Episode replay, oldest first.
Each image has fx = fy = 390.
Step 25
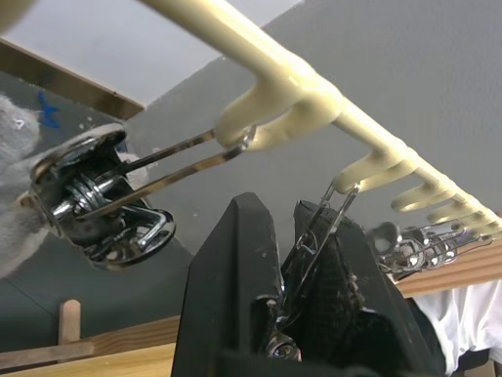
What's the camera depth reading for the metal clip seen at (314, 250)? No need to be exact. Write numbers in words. eight centimetres
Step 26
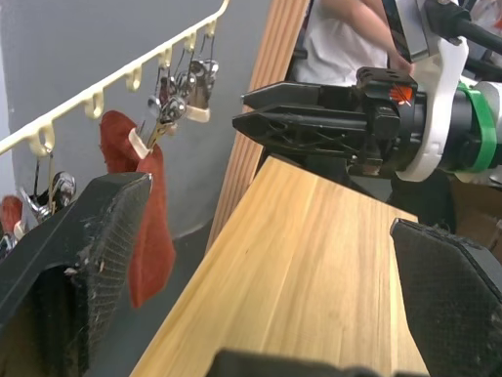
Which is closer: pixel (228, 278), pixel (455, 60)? pixel (455, 60)
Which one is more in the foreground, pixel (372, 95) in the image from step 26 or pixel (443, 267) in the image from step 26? pixel (443, 267) in the image from step 26
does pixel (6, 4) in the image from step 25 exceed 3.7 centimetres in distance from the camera yes
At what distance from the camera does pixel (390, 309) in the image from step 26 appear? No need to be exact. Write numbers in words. forty-five centimetres
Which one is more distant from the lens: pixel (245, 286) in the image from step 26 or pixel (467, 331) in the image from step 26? pixel (245, 286) in the image from step 26
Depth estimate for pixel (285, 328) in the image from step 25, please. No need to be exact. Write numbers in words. eight centimetres
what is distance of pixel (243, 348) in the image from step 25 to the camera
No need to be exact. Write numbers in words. six centimetres
